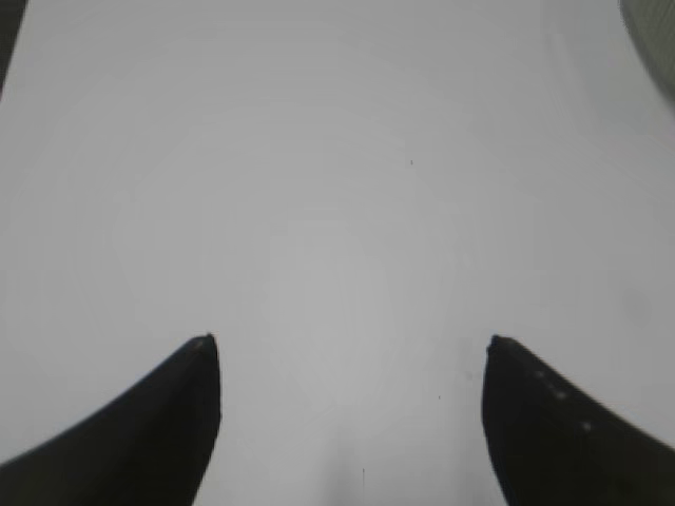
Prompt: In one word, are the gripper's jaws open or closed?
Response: Open

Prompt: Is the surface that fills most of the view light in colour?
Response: Yes, it is pale grey.

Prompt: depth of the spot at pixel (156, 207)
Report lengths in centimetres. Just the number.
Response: 37.4

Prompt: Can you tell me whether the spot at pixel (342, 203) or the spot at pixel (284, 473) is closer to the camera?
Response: spot at pixel (284, 473)

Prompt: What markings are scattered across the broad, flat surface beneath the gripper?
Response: The surface bears a few tiny dark specks.

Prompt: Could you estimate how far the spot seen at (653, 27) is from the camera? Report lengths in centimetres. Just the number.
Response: 40.1

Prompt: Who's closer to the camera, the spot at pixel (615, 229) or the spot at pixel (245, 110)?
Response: spot at pixel (615, 229)

